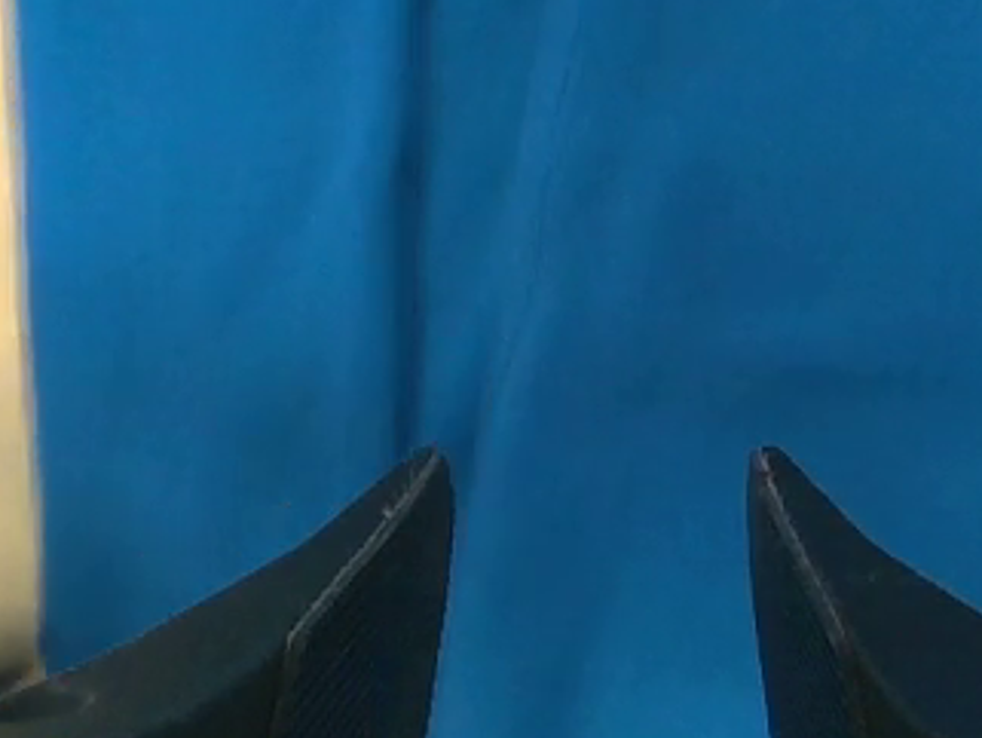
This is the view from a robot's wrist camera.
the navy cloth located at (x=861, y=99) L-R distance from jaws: 4 centimetres to the right
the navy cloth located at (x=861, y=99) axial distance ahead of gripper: 6 centimetres
